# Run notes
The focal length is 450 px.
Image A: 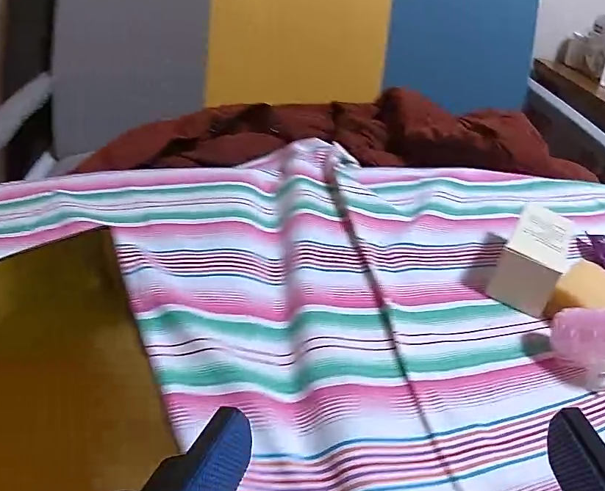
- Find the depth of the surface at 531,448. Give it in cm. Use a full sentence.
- The distance between the lens and the surface at 531,448 is 22.5 centimeters.
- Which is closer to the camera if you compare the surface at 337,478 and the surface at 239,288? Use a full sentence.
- Comparing how far the surface at 337,478 and the surface at 239,288 are from the camera, the nearer is the surface at 337,478.
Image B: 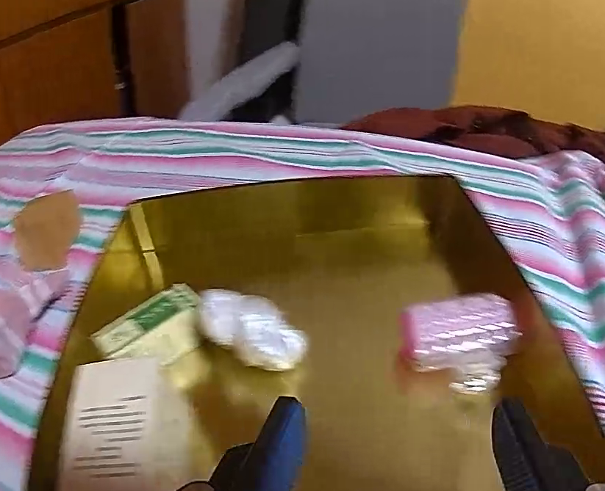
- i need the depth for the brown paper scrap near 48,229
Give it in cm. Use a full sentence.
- The range from the camera to the brown paper scrap near 48,229 is 37.0 centimeters.
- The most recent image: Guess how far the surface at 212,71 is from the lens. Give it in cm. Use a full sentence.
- In camera coordinates, the surface at 212,71 has a depth of 143.6 centimeters.
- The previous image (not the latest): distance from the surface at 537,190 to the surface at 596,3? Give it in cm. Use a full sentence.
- The estimated distance from the surface at 596,3 to the surface at 537,190 is 113.8 centimeters.
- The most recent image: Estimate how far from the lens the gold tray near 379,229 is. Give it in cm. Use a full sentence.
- Along the camera's viewing axis, the gold tray near 379,229 is 37.3 centimeters out.
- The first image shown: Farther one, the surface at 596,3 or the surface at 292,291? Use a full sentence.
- From the camera's viewpoint, the farther of the surface at 596,3 and the surface at 292,291 is the surface at 596,3.
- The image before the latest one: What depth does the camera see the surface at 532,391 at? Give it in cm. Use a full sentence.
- From where the picture was taken, the surface at 532,391 is about 26.1 centimeters away.
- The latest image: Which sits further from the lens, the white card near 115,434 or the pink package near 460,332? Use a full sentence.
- Of the pink package near 460,332 and the white card near 115,434, the camera is farther from the pink package.
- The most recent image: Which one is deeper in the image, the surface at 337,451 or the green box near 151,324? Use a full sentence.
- Looking at the green box near 151,324 and the surface at 337,451, the one further back is the green box near 151,324.
